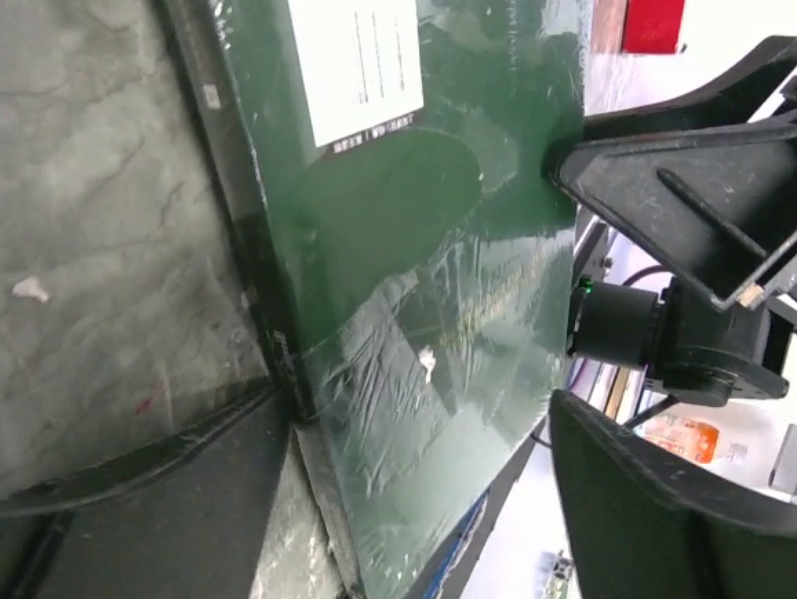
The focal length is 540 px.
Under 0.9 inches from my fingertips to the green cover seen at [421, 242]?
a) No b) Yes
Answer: a
